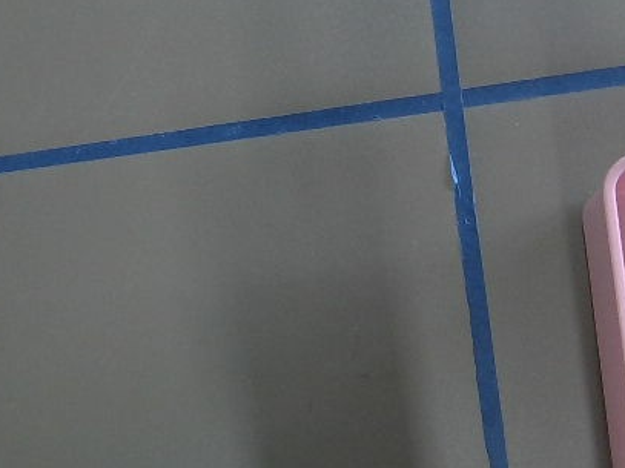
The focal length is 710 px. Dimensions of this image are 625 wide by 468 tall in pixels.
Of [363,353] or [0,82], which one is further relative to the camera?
[0,82]

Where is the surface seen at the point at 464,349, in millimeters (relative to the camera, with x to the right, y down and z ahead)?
(79, 59, 371)

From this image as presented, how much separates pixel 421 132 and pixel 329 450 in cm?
17.6

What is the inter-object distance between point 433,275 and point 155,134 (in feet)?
0.57

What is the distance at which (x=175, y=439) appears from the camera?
1.312 ft

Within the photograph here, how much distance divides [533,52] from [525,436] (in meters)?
0.20

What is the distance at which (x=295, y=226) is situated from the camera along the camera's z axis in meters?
0.39

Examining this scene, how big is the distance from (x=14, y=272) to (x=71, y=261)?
0.120ft

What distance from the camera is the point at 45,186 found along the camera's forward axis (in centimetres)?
41.8

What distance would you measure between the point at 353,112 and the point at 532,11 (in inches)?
4.22

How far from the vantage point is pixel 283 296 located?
39.0 cm

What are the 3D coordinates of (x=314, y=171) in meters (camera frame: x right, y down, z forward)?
(0.001, -0.034, 0.386)

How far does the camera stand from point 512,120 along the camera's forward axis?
1.200 ft

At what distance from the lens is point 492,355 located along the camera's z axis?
368 mm

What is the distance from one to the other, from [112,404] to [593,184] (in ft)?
0.94

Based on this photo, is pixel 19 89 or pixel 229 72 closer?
pixel 229 72

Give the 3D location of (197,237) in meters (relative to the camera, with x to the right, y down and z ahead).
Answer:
(-0.064, 0.002, 0.399)

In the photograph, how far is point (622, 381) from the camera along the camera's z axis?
272mm

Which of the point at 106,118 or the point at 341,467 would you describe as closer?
the point at 341,467

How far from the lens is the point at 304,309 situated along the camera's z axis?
15.24 inches

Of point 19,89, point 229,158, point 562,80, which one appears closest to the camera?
point 562,80

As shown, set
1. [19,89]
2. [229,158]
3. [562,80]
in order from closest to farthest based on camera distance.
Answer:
[562,80] → [229,158] → [19,89]

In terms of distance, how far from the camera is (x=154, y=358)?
40.3 centimetres
